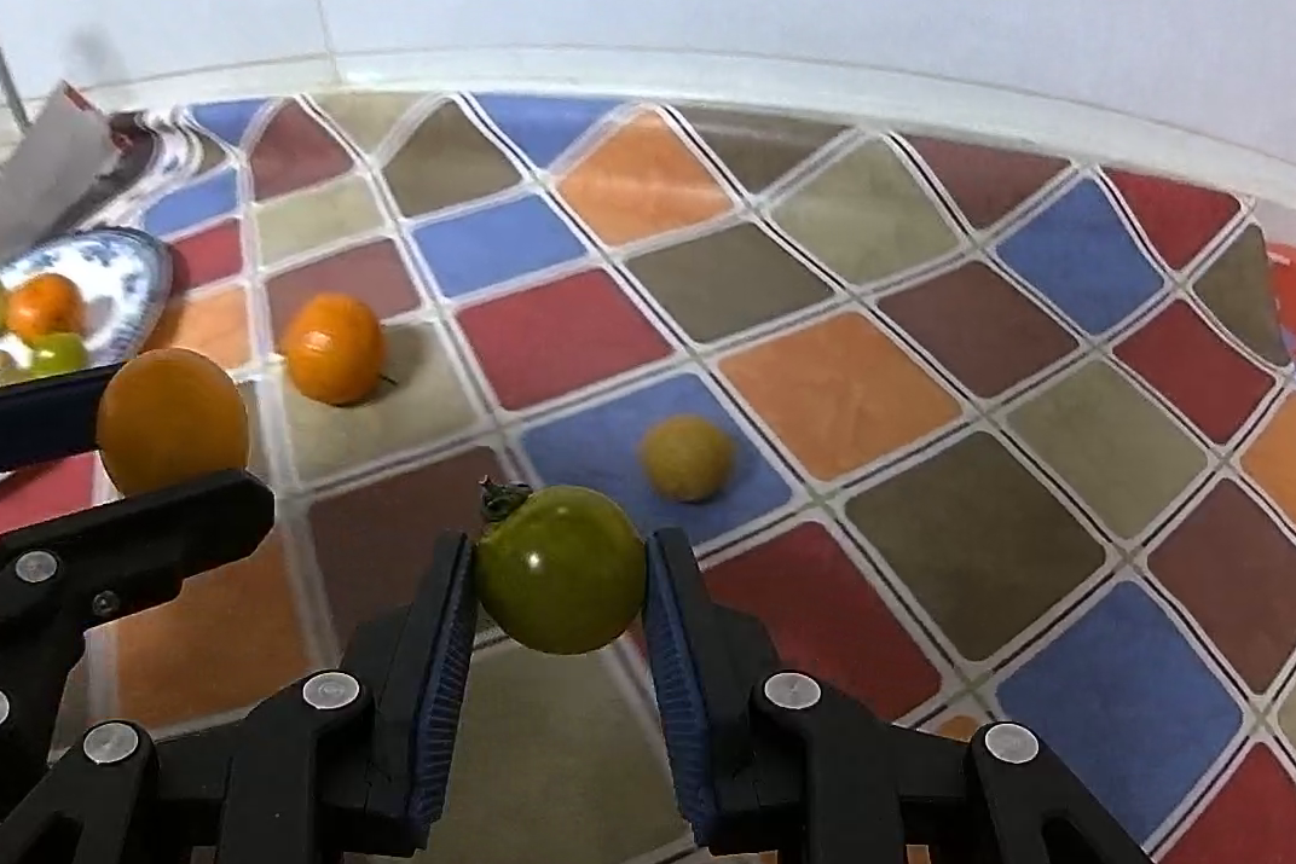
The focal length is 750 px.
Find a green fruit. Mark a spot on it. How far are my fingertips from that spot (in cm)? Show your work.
Where the fingertips would meet: pixel (565, 554), depth: about 12.9 cm
Green fruit: pixel (561, 585), depth: about 10.6 cm
Forward = object depth - fingertip depth = 10.6 - 12.9 = -2.3 cm
Right of the fingertips: about -0.1 cm
Down from the fingertips: about -0.2 cm
Total distance = sqrt(forward^2 + right^2 + down^2) = sqrt((-2.3)^2 + (-0.1)^2 + (-0.2)^2) = 2.3 cm
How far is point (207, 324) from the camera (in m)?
0.320
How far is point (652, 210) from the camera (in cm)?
35.0
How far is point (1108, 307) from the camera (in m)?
0.264
